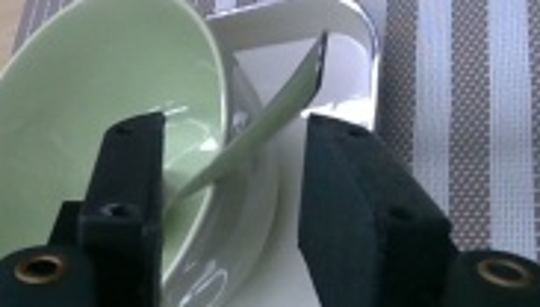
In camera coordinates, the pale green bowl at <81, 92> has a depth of 24.2 cm.
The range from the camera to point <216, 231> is 17.3 cm.
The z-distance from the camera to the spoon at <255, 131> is 16.7 cm.
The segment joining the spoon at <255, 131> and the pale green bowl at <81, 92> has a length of 10.4 cm.
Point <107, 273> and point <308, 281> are 14.6 cm apart.
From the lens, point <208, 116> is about 23.9 cm away.
